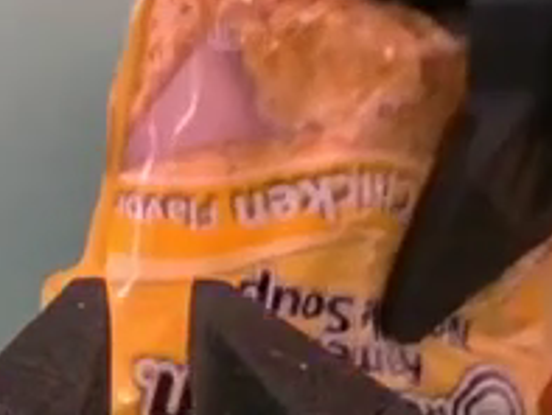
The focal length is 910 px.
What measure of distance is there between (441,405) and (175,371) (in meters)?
0.064

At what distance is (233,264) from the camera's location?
18.9 cm

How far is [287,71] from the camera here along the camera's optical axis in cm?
19.9

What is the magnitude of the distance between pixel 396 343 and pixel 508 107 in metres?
0.054

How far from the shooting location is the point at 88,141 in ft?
0.856

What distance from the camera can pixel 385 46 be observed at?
206mm

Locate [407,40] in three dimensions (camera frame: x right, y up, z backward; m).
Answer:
(0.028, 0.037, -0.209)

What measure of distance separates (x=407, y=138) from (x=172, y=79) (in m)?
0.054

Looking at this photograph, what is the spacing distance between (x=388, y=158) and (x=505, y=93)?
27 mm

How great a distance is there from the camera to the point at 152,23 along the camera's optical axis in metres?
0.190

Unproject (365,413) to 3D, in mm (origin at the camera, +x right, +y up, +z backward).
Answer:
(7, -16, -76)

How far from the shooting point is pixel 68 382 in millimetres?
76

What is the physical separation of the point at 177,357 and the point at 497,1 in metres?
0.099

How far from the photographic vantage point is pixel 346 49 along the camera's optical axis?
0.203m

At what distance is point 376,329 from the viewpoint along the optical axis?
0.673 feet

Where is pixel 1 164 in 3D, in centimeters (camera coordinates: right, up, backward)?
(-7.4, 1.1, -23.6)

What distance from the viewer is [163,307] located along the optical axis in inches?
7.14

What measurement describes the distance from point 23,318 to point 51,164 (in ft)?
0.183
